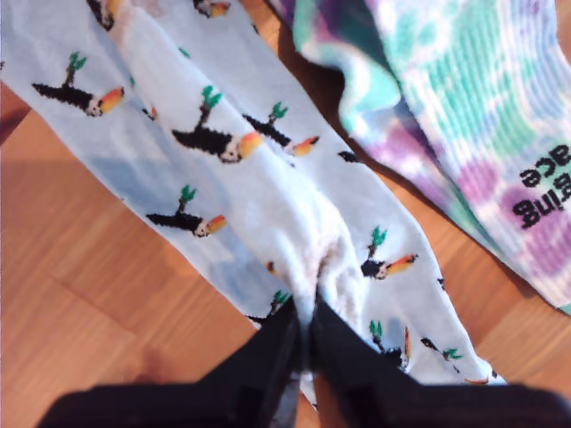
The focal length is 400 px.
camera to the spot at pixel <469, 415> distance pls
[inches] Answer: approx. 2.1 in
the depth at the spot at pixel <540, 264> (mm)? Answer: approx. 190 mm
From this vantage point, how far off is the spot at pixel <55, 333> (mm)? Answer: approx. 181 mm
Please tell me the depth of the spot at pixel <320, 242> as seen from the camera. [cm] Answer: approx. 12.4 cm
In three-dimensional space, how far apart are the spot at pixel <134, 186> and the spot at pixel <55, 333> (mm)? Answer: approx. 77 mm
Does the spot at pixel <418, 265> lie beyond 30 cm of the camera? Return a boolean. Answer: false
